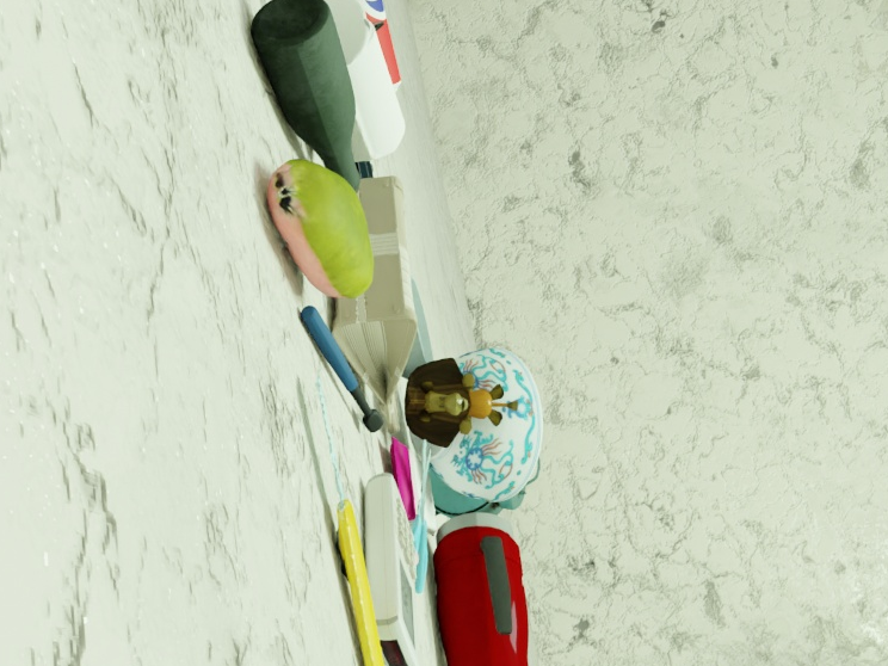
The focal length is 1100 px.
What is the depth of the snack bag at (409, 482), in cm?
98.0
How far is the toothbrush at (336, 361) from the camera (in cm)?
75.4
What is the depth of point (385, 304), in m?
0.88
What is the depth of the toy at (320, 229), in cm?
68.9
